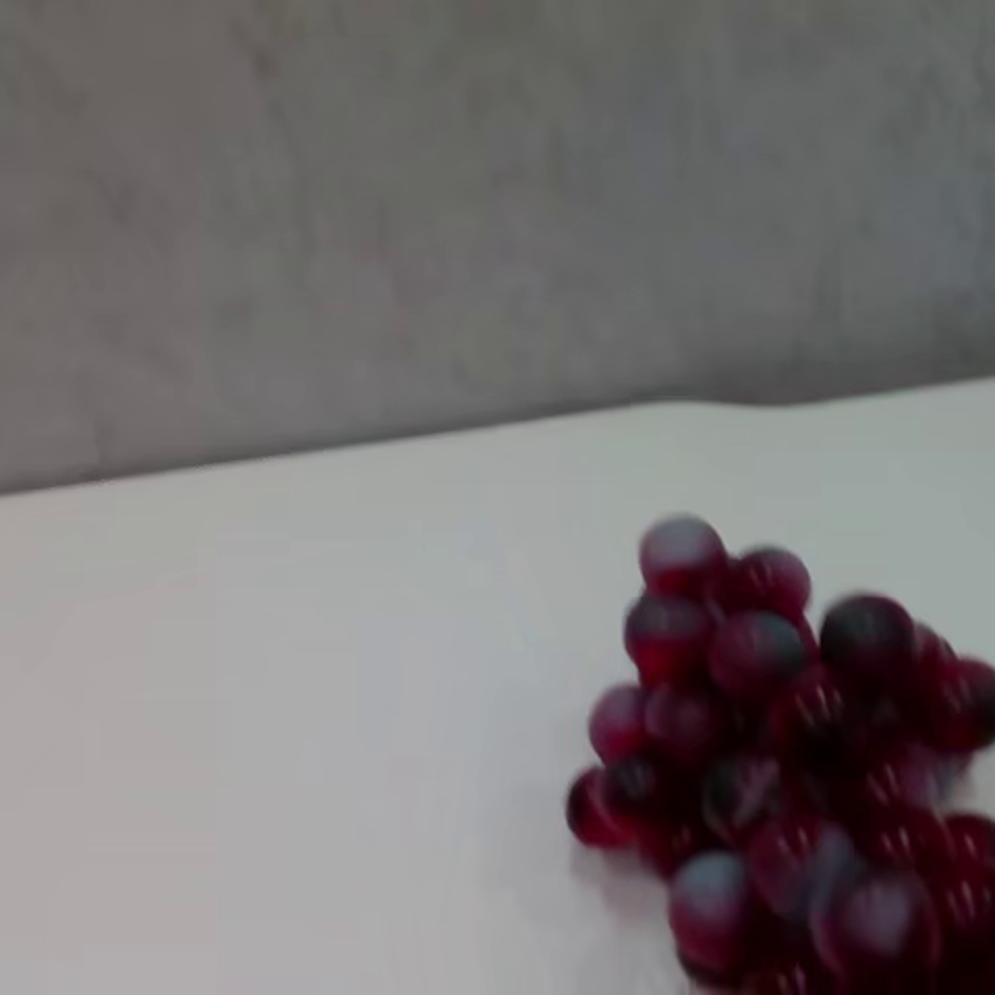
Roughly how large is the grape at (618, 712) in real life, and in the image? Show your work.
Actual size ~ 1.5 cm
Opposite edges: (618, 687), (618, 757)
Size in the image = 757 - 687 = 70 px
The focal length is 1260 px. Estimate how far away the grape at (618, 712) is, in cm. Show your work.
Distance = focal length * actual size / size in the image = 1260 * 1.5 / 70 = 27.0 cm
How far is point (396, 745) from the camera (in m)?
0.314
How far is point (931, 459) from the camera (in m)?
0.421
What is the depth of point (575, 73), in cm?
44.8
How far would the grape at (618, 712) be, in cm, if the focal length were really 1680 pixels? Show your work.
Distance = focal length * actual size / size in the image = 1680 * 1.5 / 70 = 36.0 cm
